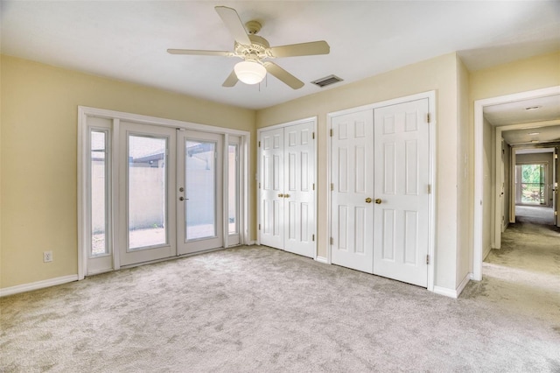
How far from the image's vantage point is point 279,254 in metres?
4.29

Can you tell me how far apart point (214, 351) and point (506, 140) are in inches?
305

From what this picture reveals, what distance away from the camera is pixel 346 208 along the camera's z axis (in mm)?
3615

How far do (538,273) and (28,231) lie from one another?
6.08 metres

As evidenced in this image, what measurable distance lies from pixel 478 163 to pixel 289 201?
2.62m

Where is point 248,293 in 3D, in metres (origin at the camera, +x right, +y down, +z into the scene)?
(-0.34, 1.13, 2.77)

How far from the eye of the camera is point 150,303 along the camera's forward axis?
8.37ft

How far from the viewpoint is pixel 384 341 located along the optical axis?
76.5 inches

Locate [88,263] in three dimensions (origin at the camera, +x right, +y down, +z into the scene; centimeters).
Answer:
(-243, 97, 333)

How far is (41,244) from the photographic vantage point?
116 inches

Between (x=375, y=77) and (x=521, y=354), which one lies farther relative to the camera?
(x=375, y=77)

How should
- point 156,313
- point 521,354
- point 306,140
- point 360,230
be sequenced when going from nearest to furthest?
point 521,354, point 156,313, point 360,230, point 306,140

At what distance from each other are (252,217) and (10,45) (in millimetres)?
3733

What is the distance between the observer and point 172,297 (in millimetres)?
2684

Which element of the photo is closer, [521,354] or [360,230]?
[521,354]

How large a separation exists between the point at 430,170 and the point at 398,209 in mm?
564

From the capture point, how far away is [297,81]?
2428 millimetres

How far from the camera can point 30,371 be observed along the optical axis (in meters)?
1.63

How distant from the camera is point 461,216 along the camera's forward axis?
2.86 meters

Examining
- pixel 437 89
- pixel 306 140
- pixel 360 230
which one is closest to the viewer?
pixel 437 89

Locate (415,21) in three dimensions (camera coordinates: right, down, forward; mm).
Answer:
(1103, -1346, 2137)

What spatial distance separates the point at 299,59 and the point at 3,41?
2.83 m

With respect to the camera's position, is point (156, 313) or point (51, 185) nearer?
point (156, 313)
